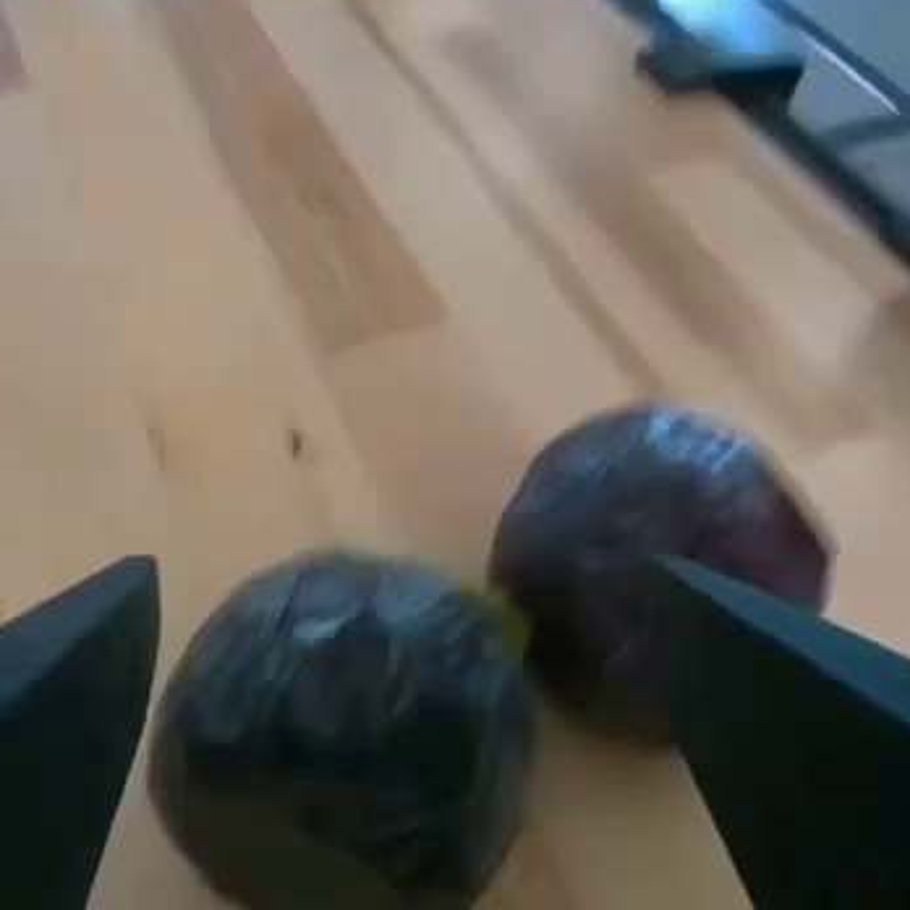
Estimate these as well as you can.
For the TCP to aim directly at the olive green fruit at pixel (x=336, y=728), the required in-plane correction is 11mm left and 19mm down.
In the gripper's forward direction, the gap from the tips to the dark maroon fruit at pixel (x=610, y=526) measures 36mm.
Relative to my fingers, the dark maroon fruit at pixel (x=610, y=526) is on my right.
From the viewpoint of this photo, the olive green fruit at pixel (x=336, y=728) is 115mm away.
